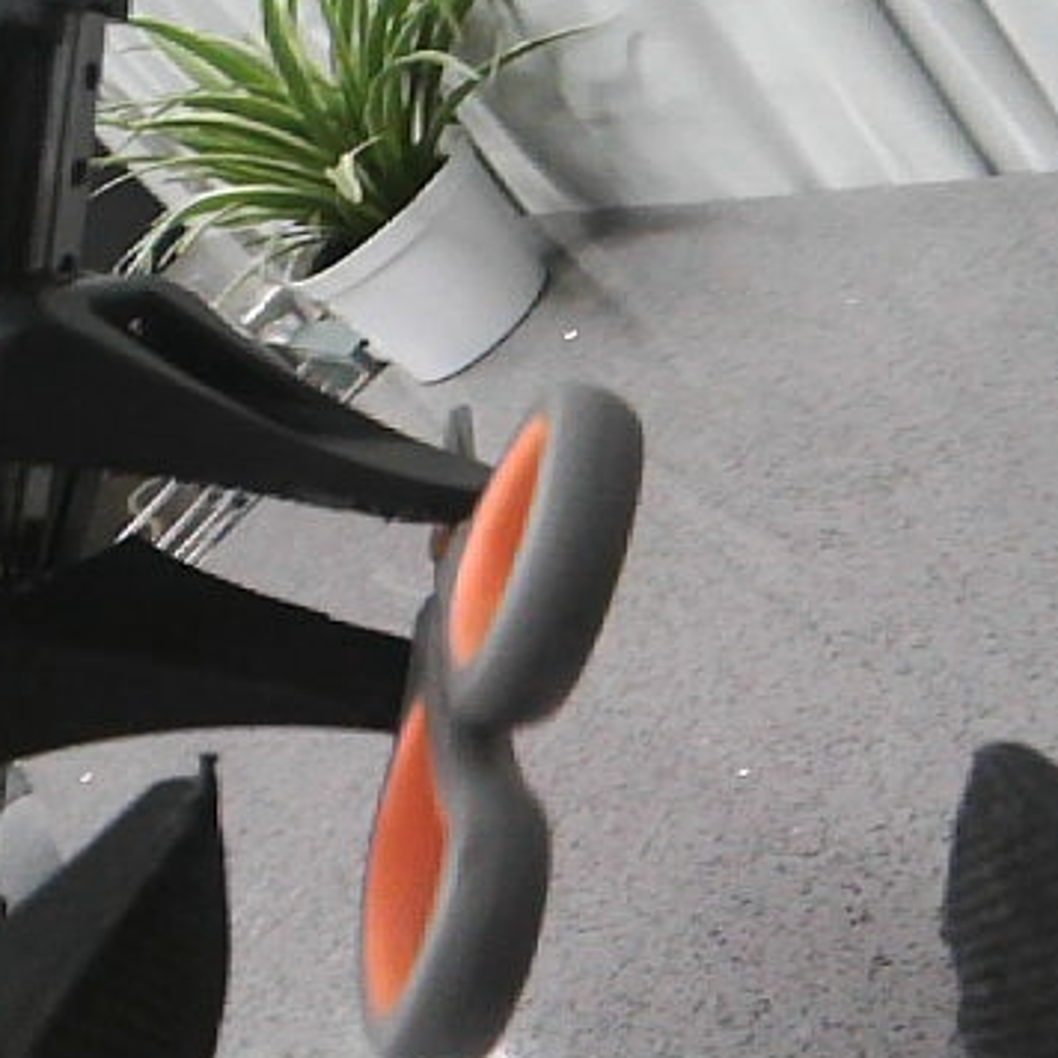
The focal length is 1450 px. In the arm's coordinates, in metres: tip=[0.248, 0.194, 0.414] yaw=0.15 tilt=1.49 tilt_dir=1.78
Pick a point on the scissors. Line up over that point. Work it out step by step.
Scissors: at (509, 622)
Spot straight below the gripper: below the picture
Error right in the picture: about -0.007 m
Error up in the picture: about 0.040 m
Picture right, in the arm's axes = (cos(yaw), sin(yaw)) = (cos(0.15), sin(0.15)) = (0.989, 0.149)
Picture up, in the arm's axes = (-sin(yaw), cos(yaw)) = (-0.149, 0.989)
Move = error right * picture right + error up * picture up = -0.007 * (0.989, 0.149) + 0.040 * (-0.149, 0.989) = (-0.013, 0.039) m
Target = tip + move = (0.248, 0.194) + (-0.013, 0.039) = (0.235, 0.233) m
Length of the move = sqrt((-0.013)^2 + 0.039^2) = 0.041 m
Already lined up (within 0.02 m)? 0.041 >= 0.02, so no
